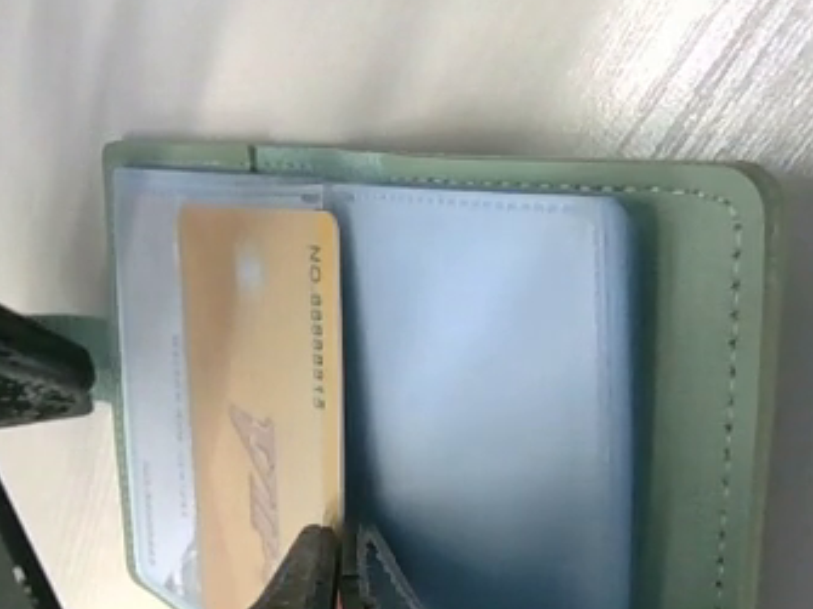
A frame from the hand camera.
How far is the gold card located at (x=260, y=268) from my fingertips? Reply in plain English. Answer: 4.7 cm.
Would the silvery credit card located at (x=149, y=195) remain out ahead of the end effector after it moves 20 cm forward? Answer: no
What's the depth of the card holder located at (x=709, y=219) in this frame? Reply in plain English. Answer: Around 10.2 cm.
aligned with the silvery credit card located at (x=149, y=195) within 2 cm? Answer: no
